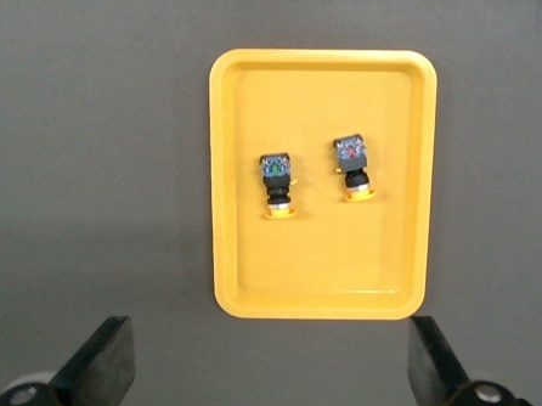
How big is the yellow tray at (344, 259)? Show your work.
Real size ~ 33.3 cm
Edge pixels: (320, 318), (323, 50)
Size in the image = sqrt((323 - 320)**2 + (318 - 50)**2) = 268 px
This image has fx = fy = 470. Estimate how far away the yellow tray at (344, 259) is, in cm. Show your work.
Distance from the camera = focal length * real size / size in the image = 470 * 33.3 / 268 = 58.4 cm
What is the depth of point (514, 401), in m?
0.10
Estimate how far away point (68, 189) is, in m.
0.61
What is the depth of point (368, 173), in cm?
59.4
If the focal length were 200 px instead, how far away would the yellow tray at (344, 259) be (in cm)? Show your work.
Distance from the camera = focal length * real size / size in the image = 200 * 33.3 / 268 = 24.9 cm
